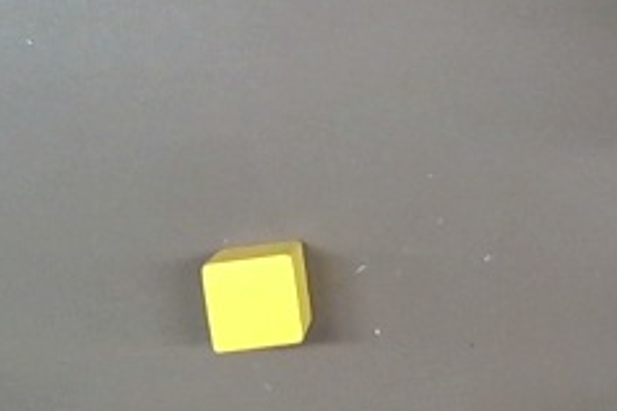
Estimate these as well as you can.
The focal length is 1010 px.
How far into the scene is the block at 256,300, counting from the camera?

The depth is 0.537 metres.

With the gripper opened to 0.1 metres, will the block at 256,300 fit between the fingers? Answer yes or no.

Yes

